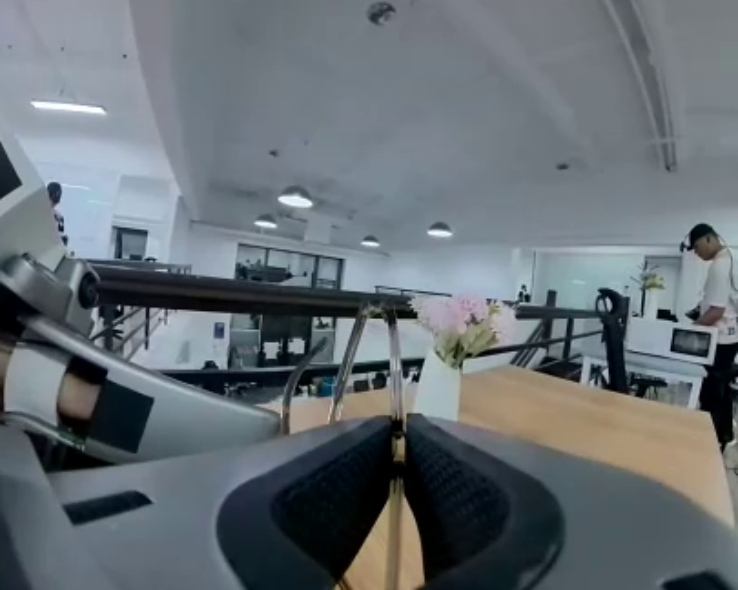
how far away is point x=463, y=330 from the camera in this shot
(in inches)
14.5 inches
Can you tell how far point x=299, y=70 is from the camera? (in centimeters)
243.2 centimeters
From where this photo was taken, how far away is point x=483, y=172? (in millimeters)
4182 millimeters
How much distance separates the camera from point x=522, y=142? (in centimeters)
321.6 centimeters
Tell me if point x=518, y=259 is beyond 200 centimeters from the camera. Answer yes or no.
yes
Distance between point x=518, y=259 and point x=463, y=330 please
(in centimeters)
547.5 centimeters
